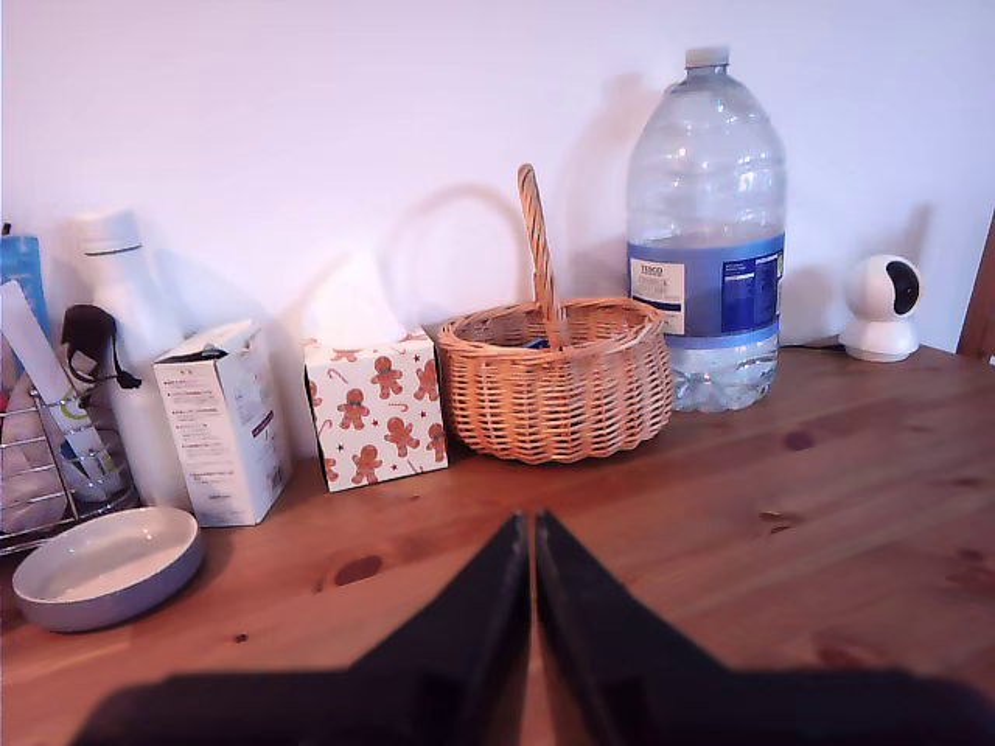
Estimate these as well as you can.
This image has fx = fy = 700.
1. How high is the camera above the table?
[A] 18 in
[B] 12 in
[B] 12 in
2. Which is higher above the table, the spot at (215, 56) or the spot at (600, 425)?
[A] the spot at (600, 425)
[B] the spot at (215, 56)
[B] the spot at (215, 56)
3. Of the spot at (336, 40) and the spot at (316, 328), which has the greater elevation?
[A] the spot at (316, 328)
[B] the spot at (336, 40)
[B] the spot at (336, 40)
